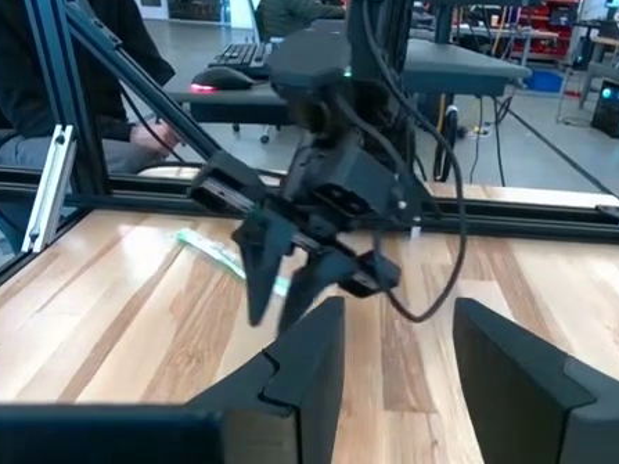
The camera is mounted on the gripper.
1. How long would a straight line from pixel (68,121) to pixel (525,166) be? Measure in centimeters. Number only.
343.3
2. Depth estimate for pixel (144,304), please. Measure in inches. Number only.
17.1
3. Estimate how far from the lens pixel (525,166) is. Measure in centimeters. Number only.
334.2
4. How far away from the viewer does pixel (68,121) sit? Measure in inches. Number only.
21.8
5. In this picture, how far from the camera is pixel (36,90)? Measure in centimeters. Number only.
116.9
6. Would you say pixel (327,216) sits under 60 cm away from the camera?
Yes.
